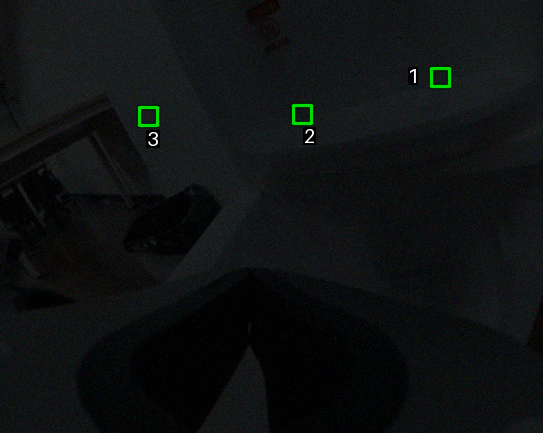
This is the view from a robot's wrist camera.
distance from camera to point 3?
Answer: ~61.2 cm
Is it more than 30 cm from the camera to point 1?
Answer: no
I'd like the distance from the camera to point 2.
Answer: ~22.1 cm
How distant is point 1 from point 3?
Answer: ~66.0 cm
